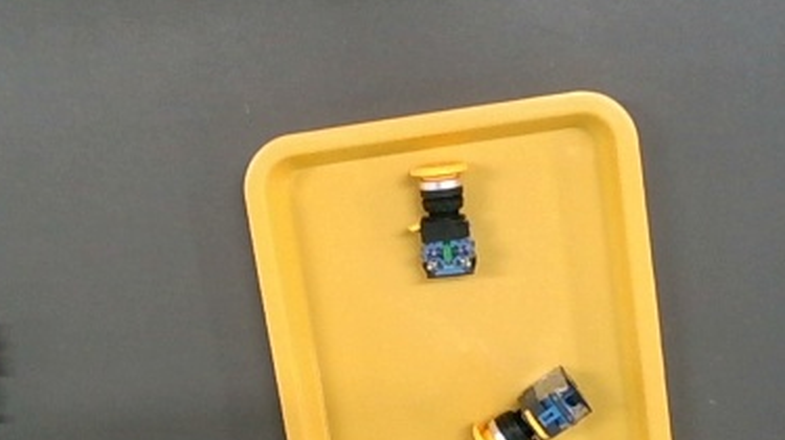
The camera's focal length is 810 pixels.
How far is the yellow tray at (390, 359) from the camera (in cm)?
55.4
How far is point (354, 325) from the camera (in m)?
0.588
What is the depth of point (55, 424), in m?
0.624
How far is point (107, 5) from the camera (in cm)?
57.6
